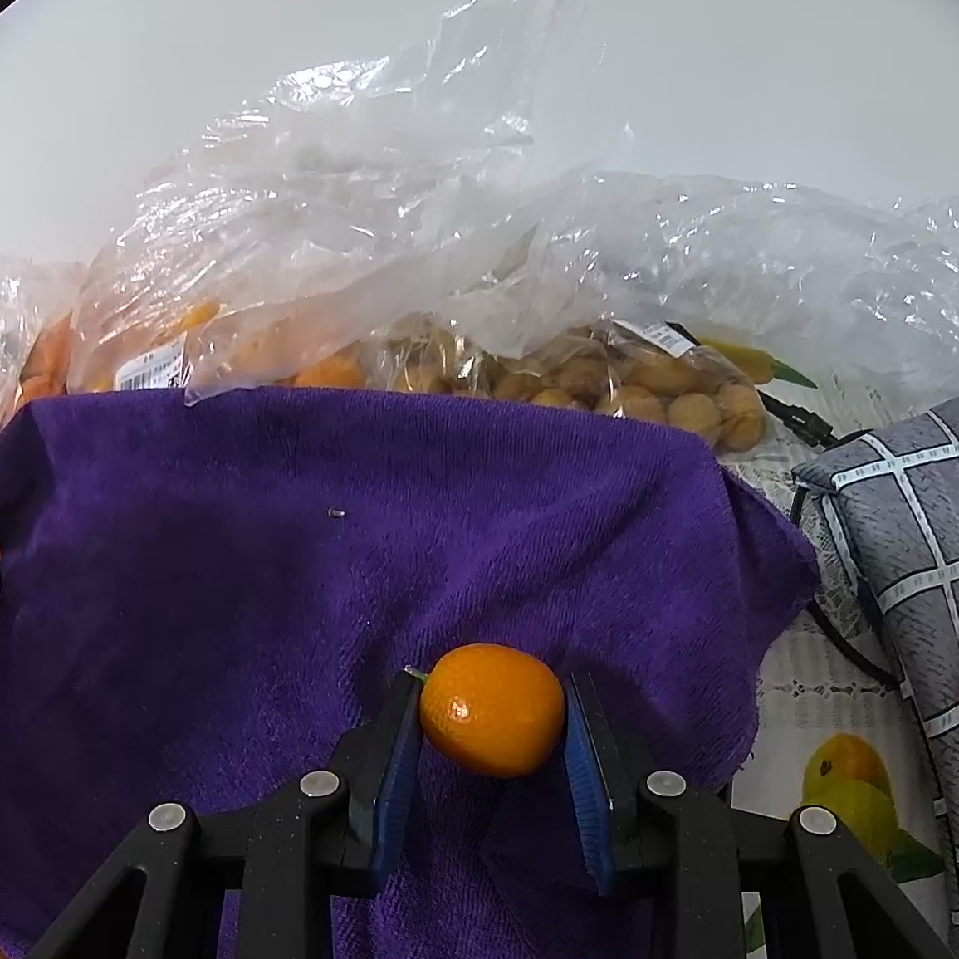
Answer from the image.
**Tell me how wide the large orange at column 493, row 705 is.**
Approximately 3.1 cm

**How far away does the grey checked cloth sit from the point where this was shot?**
Approximately 13.0 cm

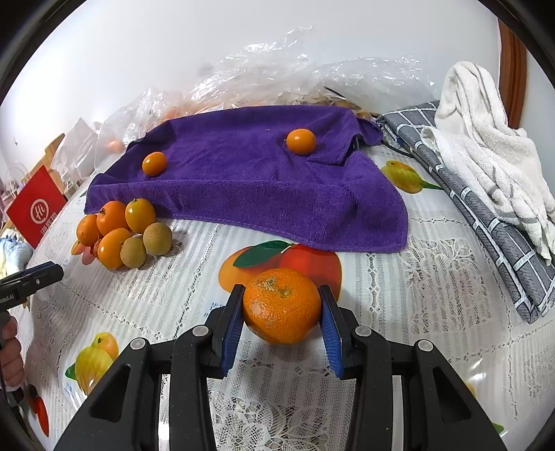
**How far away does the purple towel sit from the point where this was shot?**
Approximately 22.4 cm

